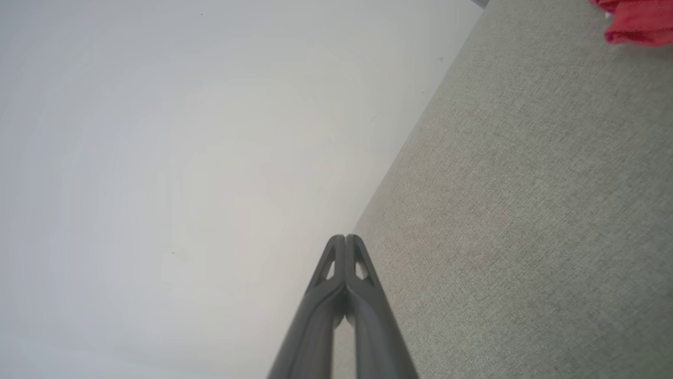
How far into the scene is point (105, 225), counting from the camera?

44.7 cm

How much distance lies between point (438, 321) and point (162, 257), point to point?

45.8 cm

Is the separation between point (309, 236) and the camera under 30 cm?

no

